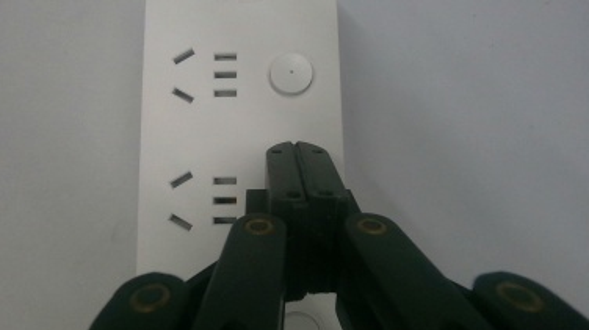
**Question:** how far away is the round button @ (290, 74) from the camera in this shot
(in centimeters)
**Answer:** 11.4 cm, roughly.

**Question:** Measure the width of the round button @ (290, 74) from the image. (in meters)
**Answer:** roughly 0.014 m

